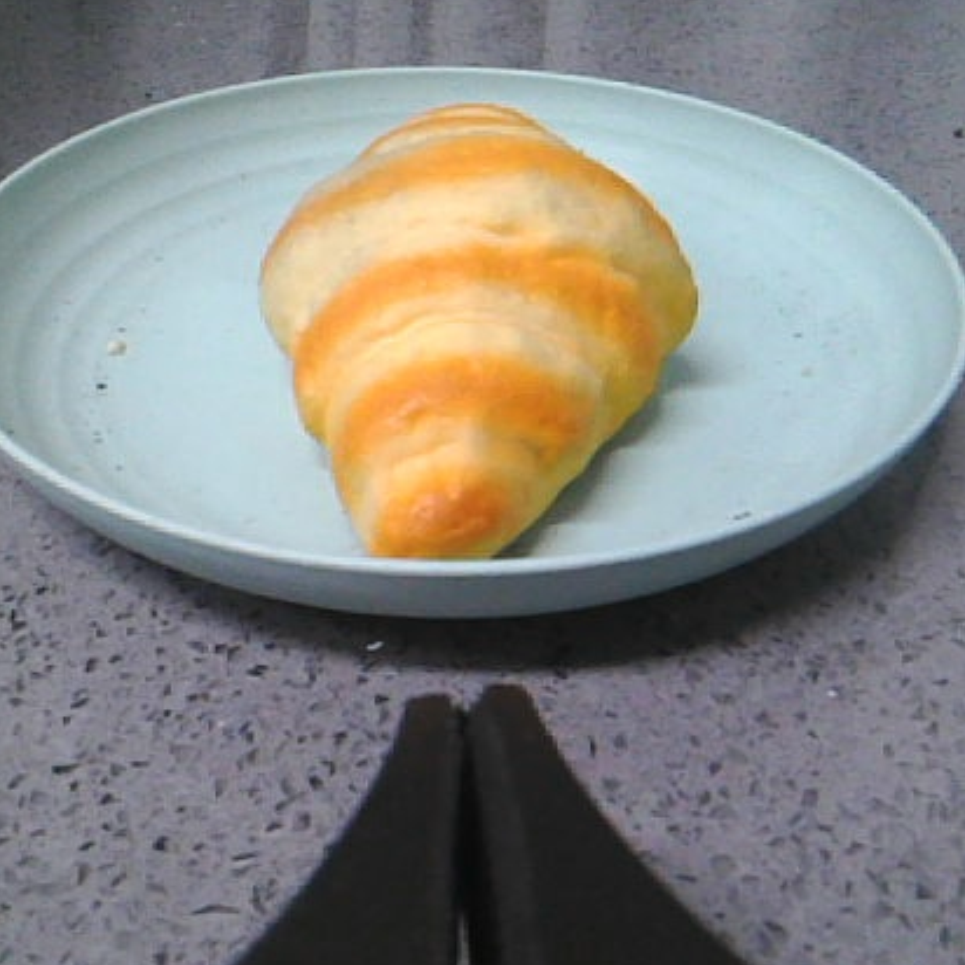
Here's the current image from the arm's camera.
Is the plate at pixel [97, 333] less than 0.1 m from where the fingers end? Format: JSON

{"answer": false}

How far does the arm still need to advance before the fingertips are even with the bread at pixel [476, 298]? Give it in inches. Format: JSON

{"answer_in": 3.7}

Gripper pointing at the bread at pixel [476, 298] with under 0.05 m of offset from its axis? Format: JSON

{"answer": true}

